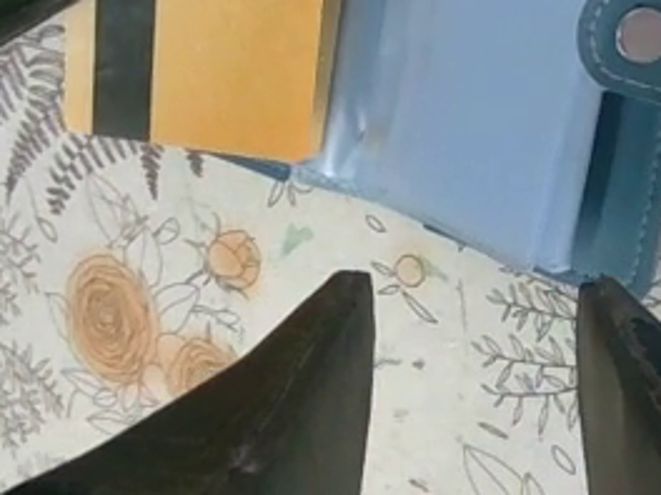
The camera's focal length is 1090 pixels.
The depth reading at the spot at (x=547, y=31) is 20.5 cm.
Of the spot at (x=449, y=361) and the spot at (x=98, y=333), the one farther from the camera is the spot at (x=98, y=333).
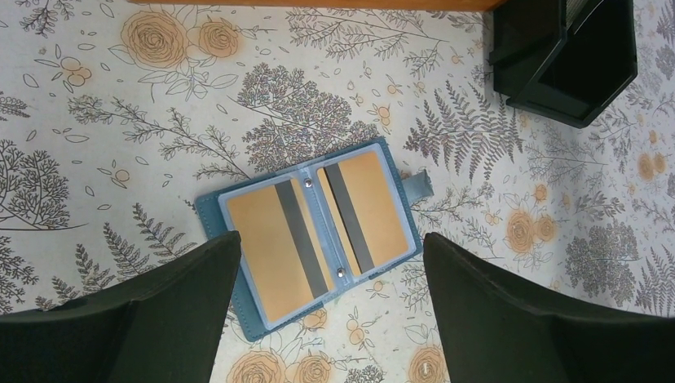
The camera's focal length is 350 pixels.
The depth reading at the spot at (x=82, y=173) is 20.5 cm.
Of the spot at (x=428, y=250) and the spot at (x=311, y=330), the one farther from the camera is the spot at (x=311, y=330).
